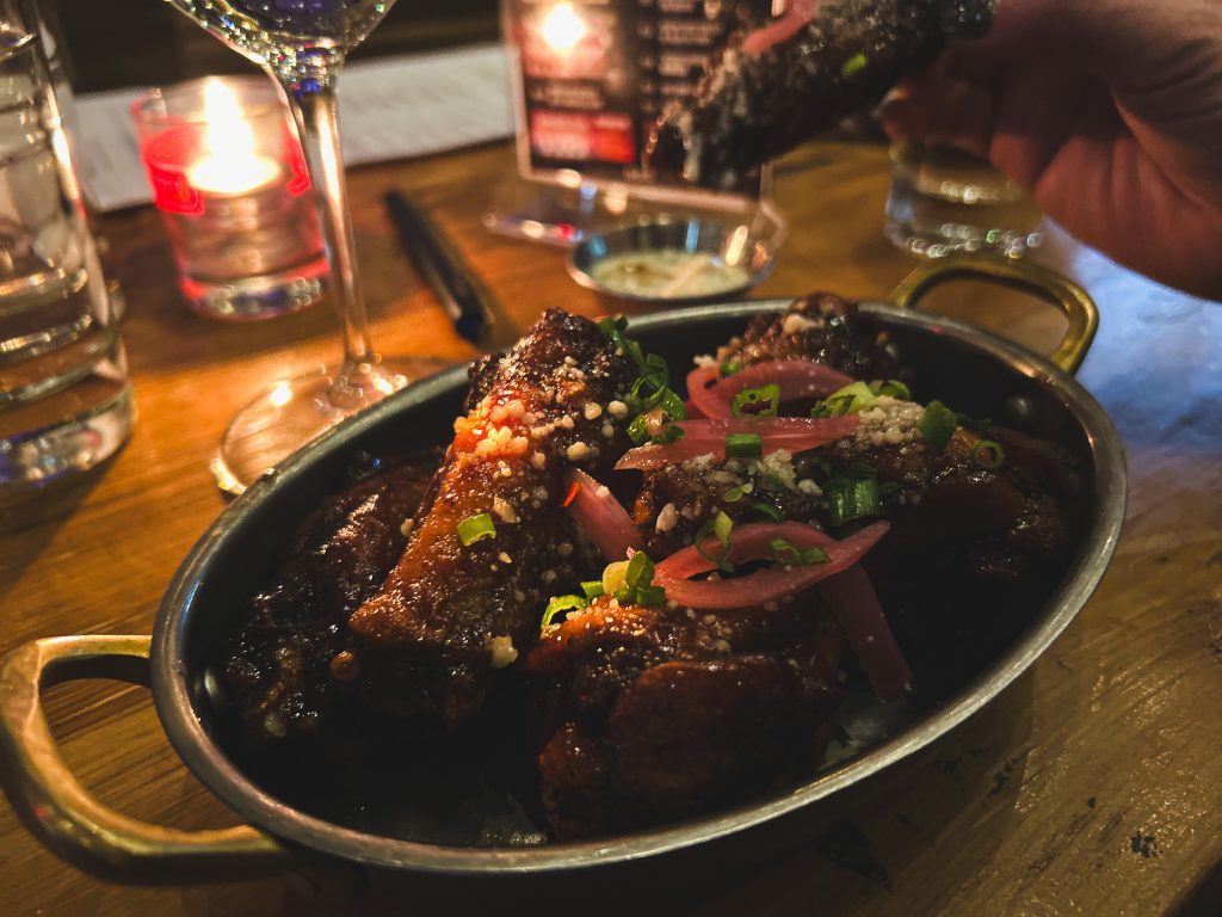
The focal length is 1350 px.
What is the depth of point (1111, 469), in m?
0.290
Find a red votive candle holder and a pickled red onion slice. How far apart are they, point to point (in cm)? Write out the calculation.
Red votive candle holder: at (233, 197), depth ≈ 42.0 cm
Pickled red onion slice: at (771, 576), depth ≈ 27.4 cm
Offset across the image ≈ 18.4 cm
Depth offset = 42.0 − 27.4 = 14.6 cm
Total distance = √(offset across the image² + depth offset²) = √(18.4² + 14.6²) = 23.5 cm
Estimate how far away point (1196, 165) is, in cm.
38.4
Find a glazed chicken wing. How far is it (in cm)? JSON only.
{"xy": [494, 523], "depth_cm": 28.2}
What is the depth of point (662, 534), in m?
0.280
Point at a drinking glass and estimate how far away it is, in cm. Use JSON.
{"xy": [956, 204], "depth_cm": 49.0}
